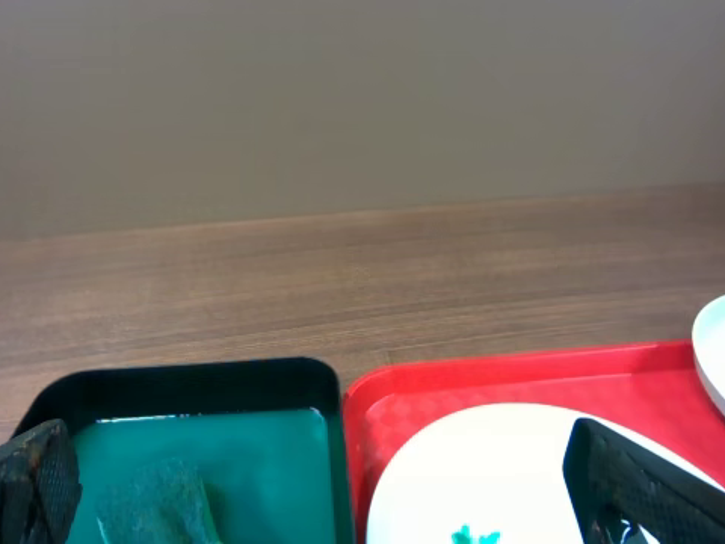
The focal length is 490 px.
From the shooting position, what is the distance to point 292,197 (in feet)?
1.941

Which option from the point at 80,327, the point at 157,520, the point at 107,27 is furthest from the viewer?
the point at 107,27

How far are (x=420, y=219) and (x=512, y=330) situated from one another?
22.0 centimetres

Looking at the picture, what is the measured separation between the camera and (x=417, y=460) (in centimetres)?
27.4

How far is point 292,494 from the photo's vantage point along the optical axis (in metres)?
0.269

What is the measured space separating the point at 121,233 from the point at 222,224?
12.1 cm

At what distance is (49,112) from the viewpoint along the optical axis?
49.3cm

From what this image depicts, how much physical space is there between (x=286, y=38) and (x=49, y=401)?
0.403m

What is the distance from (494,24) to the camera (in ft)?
1.746

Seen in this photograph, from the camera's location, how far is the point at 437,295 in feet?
1.478

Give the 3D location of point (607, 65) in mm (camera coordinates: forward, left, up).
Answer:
(578, -278, 235)

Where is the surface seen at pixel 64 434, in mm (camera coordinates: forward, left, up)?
(87, 56, -30)

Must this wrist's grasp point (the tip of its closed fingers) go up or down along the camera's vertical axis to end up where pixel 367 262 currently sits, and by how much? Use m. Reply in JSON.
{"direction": "up", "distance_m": 0.044}

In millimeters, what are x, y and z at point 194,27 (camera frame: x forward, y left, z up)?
(479, 170, 246)

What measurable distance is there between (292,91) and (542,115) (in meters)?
0.297

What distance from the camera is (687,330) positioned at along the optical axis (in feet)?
1.334

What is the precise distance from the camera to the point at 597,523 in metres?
0.089

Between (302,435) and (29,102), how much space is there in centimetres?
45.6

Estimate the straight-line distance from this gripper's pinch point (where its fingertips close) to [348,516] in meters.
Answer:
0.179

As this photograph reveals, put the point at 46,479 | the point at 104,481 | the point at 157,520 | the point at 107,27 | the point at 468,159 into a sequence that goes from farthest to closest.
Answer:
1. the point at 468,159
2. the point at 107,27
3. the point at 104,481
4. the point at 157,520
5. the point at 46,479

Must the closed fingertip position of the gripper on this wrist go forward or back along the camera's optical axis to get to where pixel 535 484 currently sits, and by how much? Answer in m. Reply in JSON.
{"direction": "forward", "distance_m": 0.183}

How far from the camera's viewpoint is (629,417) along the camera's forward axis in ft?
1.058

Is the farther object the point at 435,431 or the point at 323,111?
the point at 323,111

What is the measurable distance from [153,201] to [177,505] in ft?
1.308

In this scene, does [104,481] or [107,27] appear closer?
[104,481]

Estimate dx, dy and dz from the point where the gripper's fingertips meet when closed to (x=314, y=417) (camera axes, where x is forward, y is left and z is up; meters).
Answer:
(0.223, 0.023, -0.061)
